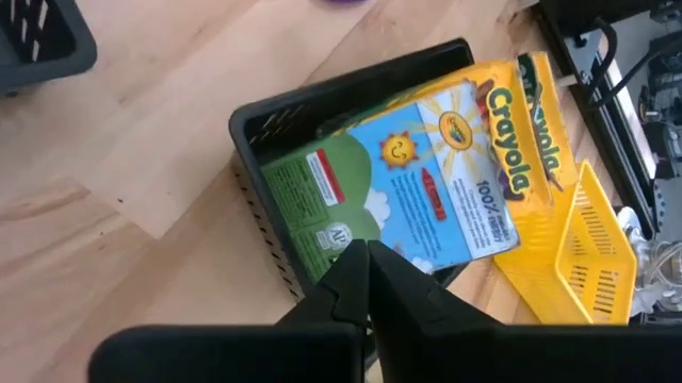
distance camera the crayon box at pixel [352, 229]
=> Approximately 14.8 cm
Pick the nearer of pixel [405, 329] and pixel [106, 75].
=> Pixel [405, 329]
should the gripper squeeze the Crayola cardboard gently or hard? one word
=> Gently
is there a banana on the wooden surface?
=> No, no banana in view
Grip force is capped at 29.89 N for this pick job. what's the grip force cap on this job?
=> 29.89 N
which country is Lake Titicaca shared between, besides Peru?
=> Bolivia
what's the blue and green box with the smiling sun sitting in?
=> A black plastic basket
